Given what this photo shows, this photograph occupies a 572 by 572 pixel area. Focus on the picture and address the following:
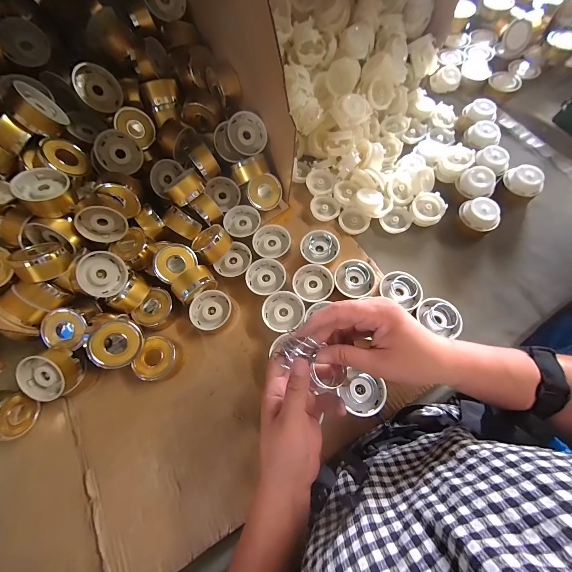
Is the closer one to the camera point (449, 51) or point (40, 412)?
point (40, 412)

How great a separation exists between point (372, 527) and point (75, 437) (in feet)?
1.43

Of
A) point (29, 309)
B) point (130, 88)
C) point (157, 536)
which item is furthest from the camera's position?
point (130, 88)

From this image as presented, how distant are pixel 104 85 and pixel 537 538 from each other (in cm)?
71.4

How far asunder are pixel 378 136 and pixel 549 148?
1.104 ft

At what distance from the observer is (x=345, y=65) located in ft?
1.63

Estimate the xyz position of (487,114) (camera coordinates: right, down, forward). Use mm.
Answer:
(403, -343, 536)

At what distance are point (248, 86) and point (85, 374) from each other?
21.36 inches

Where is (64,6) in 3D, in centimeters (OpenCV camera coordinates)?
(-38.1, -48.0, 46.1)

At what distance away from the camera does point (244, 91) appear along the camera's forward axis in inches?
18.12

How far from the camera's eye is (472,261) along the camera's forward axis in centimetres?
49.0

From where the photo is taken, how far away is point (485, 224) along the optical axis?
463mm

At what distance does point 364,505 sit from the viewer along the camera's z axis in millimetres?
221

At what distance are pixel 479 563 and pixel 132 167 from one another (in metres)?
0.58

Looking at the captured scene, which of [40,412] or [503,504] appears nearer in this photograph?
[503,504]

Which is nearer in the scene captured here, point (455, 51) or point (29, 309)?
point (29, 309)

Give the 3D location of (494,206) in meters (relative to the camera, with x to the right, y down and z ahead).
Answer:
(0.356, -0.136, 0.457)

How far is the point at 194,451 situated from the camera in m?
0.39

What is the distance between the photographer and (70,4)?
0.46 m

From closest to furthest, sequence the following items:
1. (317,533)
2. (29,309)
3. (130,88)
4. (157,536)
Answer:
(317,533) < (157,536) < (29,309) < (130,88)

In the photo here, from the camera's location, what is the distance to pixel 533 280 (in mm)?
458

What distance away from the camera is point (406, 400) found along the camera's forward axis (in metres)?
0.40

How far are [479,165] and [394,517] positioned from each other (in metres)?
0.55
